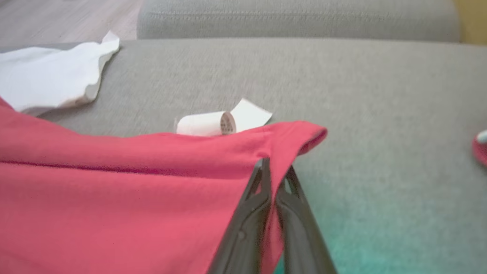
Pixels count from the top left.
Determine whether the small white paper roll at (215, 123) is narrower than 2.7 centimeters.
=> Yes
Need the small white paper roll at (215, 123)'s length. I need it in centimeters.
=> ~3 centimeters
